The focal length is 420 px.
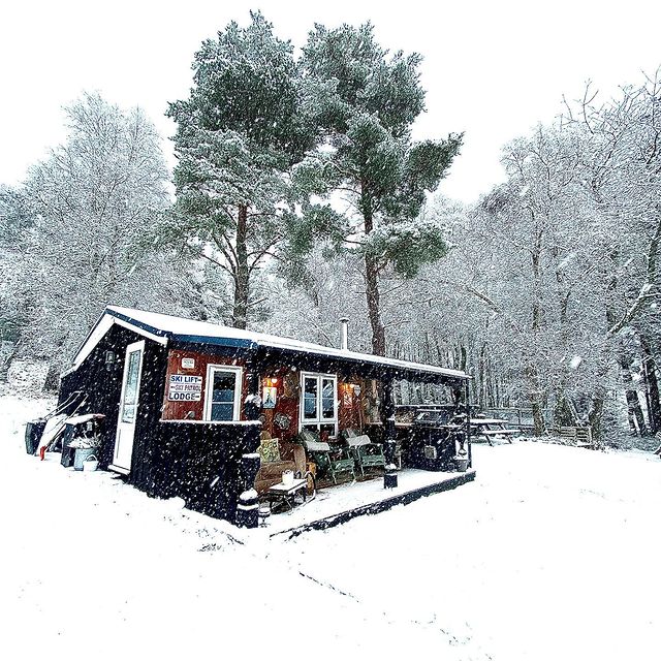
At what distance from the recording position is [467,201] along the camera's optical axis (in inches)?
1066

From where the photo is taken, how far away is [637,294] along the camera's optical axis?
18141 millimetres

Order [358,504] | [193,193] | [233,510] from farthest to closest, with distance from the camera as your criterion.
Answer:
1. [193,193]
2. [358,504]
3. [233,510]

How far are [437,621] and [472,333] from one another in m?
21.5

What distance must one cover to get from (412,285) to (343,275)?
13.8 feet

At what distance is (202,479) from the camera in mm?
6188

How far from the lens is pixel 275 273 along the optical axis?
73.6 ft

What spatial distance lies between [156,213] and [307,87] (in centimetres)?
762

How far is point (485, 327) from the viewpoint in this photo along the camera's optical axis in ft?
73.9

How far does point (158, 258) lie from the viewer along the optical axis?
17.5 meters

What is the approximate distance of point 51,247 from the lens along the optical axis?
15805mm

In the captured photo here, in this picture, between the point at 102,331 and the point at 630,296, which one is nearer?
the point at 102,331

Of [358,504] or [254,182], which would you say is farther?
[254,182]

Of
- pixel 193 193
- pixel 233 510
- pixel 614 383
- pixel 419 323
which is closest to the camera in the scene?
pixel 233 510

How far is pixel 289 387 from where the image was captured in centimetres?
951

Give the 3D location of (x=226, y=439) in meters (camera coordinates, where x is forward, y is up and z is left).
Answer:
(5.90, -1.55, 1.47)

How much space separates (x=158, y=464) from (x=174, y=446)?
595 millimetres

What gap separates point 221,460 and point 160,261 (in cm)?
1374

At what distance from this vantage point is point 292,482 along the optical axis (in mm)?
6926

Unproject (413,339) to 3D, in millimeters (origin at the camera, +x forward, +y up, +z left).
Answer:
(27234, -574, -5441)

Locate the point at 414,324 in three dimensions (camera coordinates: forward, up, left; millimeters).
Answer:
(24406, 333, -4936)

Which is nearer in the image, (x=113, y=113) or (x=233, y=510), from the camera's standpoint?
(x=233, y=510)

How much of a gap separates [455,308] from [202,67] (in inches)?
644
